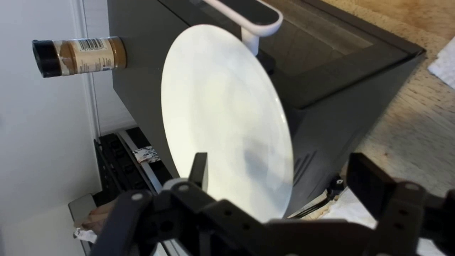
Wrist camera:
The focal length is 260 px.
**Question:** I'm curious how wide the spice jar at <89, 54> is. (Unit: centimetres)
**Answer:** 4.3 centimeters.

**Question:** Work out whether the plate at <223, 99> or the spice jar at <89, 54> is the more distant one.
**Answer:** The spice jar.

